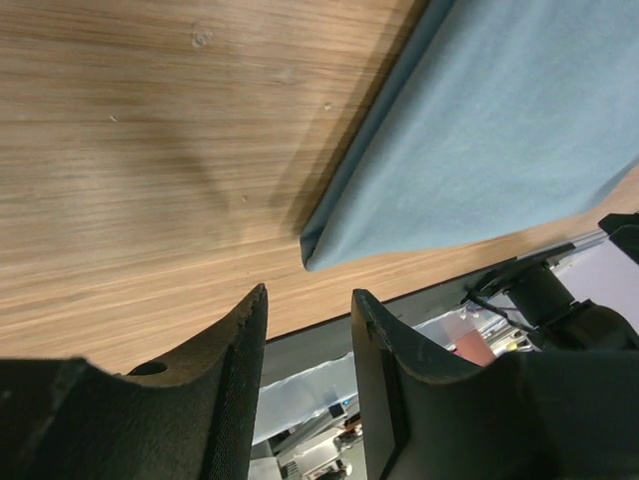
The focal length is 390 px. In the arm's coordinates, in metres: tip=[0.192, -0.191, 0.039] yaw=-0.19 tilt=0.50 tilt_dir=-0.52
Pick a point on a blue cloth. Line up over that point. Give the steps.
Blue cloth: at (500, 129)
Spot straight below the gripper: (278, 230)
Offset right in the picture ≈ 0.083 m
Offset up in the picture ≈ 0.037 m
Picture right, in the arm's axes = (cos(yaw), sin(yaw)) = (cos(-0.19), sin(-0.19)) = (0.982, -0.189)
Picture up, in the arm's axes = (-sin(yaw), cos(yaw)) = (0.189, 0.982)
Move = offset right · picture right + offset up · picture up = 0.083 · (0.982, -0.189) + 0.037 · (0.189, 0.982) = (0.088, 0.021) m
Goal = tip + move = (0.192, -0.191) + (0.088, 0.021) = (0.280, -0.170) m
Distance to move = √(0.088² + 0.021²) = 0.090 m
Already lined up (within 0.02 m)? 0.090 ≥ 0.02, so no
